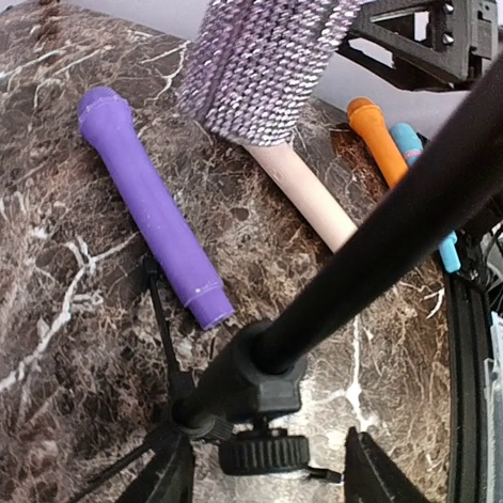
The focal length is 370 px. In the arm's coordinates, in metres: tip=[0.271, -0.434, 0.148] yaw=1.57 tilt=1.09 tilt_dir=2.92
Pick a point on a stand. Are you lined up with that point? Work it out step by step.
Stand: at (397, 215)
Where the gripper would land if it went straight down: (269, 451)
Error right in the picture ≈ -0.012 m (as if seen from straight overhead; perspective puts the point's pixel right of the landing spot)
Error up in the picture ≈ 0.019 m
Picture right, in the arm's axes = (cos(yaw), sin(yaw)) = (cos(1.57), sin(1.57)) = (0.001, 1.000)
Picture up, in the arm's axes = (-sin(yaw), cos(yaw)) = (-1.000, 0.001)
Move = error right × picture right + error up × picture up = -0.012 × (0.001, 1.000) + 0.019 × (-1.000, 0.001) = (-0.019, -0.012) m
Target = tip + move = (0.271, -0.434) + (-0.019, -0.012) = (0.252, -0.446) m
Distance to move = √((-0.019)² + (-0.012)²) = 0.022 m
Lined up (within 0.02 m)? 0.022 ≥ 0.02, so no
